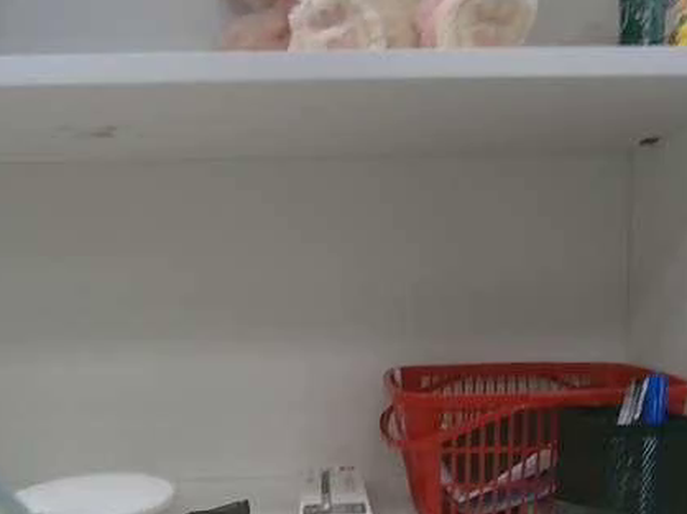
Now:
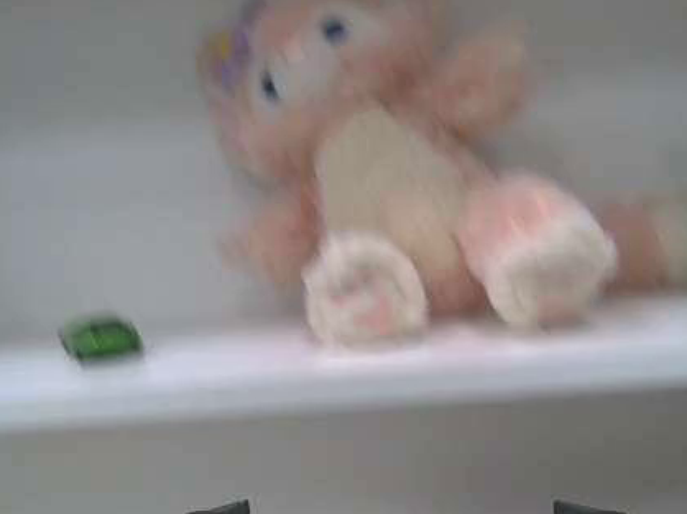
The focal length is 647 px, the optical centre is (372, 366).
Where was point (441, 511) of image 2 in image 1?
[383, 333]
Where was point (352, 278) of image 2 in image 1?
[328, 6]
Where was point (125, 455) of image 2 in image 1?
[94, 263]
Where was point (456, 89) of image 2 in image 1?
out of view
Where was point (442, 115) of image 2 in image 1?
out of view
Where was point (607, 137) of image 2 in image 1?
[537, 9]
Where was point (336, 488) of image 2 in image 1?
[289, 306]
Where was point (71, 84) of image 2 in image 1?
out of view
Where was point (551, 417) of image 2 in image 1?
[484, 250]
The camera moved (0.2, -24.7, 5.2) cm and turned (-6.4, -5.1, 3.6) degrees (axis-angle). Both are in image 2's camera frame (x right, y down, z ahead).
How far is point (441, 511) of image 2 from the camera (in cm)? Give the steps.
In image 1: (383, 333)
Lens distortion: small
With the camera's turn undone = (383, 333) rotated by (6.4, 5.1, -3.6) degrees = (437, 257)
Parallax in y = 257 - 511 = -254 px
Pixels from centre = 257 - 366 = -109 px
Depth = (focal length × move down - pixels from centre × move ahead) / parallax = (647 × (-24.7) - (-109) × 5.2) / (-254) = (-15980.9 - (-566.8)) / (-254) = -15414.1 / (-254) = 60.7 cm
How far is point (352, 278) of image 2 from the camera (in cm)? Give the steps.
In image 1: (328, 6)
Lens distortion: small
With the camera's turn undone = (328, 6) rotated by (6.4, 5.1, -3.6) degrees = (358, -92)
Parallax in y = -92 - 278 = -370 px
Pixels from centre = -92 - 366 = -458 px
Depth = (focal length × move down - pixels from centre × move ahead) / parallax = (647 × (-24.7) - (-458) × 5.2) / (-370) = (-15980.9 - (-2381.6)) / (-370) = -13599.3 / (-370) = 36.8 cm
